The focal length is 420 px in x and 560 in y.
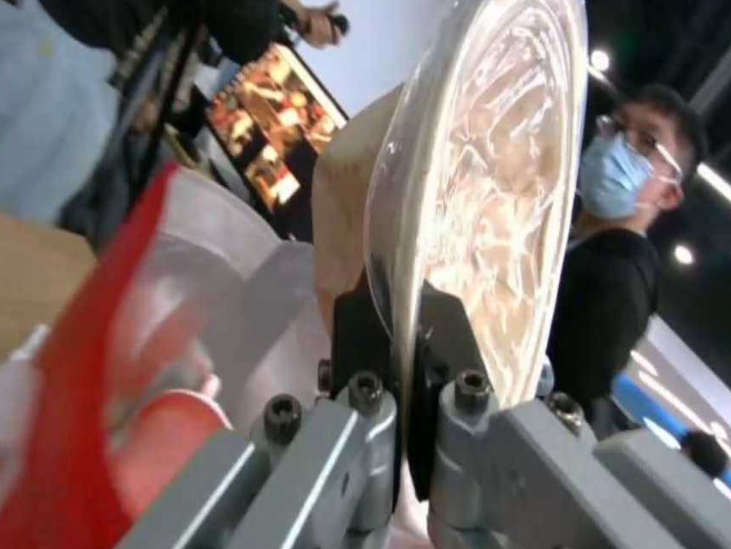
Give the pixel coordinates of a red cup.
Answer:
(167, 444)

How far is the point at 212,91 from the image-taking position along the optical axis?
1569 mm

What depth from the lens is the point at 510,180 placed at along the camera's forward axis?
17.6cm

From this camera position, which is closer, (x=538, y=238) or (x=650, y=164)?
(x=538, y=238)

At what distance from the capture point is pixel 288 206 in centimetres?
140.0

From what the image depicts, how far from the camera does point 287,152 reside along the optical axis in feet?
4.778

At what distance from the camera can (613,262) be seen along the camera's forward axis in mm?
901

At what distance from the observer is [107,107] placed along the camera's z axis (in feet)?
2.557

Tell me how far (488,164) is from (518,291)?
49 millimetres

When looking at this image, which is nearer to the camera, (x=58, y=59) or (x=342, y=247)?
(x=342, y=247)

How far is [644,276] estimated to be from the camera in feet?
2.956

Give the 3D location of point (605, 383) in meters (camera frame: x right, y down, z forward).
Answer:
(0.486, 0.166, 0.854)

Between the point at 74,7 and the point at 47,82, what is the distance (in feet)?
0.350

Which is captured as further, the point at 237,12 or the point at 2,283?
the point at 237,12

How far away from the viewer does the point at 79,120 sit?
737 millimetres

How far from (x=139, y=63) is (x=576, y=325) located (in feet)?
3.328

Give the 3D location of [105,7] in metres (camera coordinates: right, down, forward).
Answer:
(-0.426, -0.329, 0.675)

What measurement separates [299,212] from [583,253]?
2.760 ft
